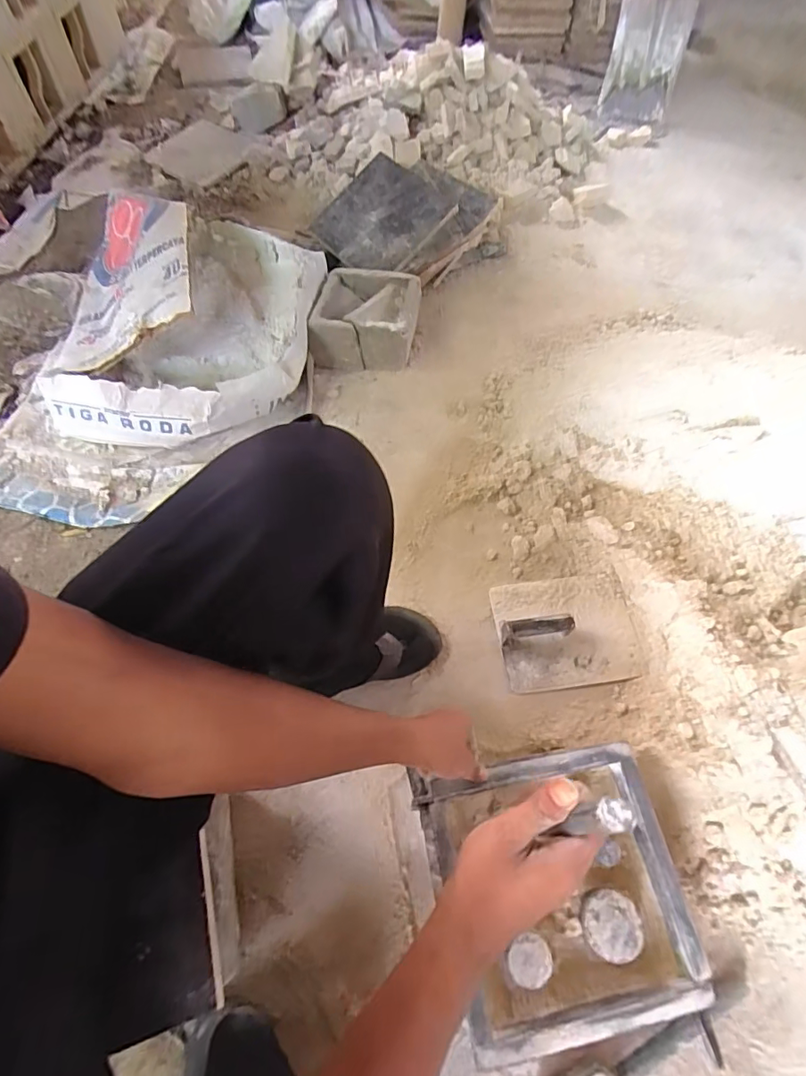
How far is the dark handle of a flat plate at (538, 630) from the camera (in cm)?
73.8
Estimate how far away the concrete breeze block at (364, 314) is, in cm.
104.4
